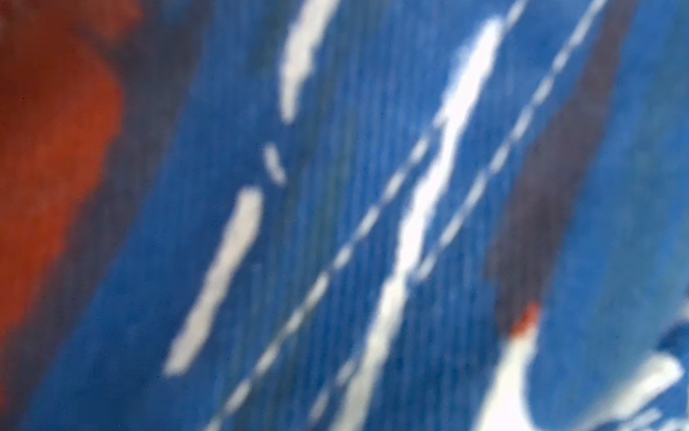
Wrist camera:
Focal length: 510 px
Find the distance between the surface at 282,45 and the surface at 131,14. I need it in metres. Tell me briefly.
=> Measured point to point, the surface at 282,45 and the surface at 131,14 are 0.018 meters apart.
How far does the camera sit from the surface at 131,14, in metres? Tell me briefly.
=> From where the picture was taken, the surface at 131,14 is about 0.060 meters away.
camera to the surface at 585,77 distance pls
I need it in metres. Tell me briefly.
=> The z-distance from the camera to the surface at 585,77 is 0.056 meters.
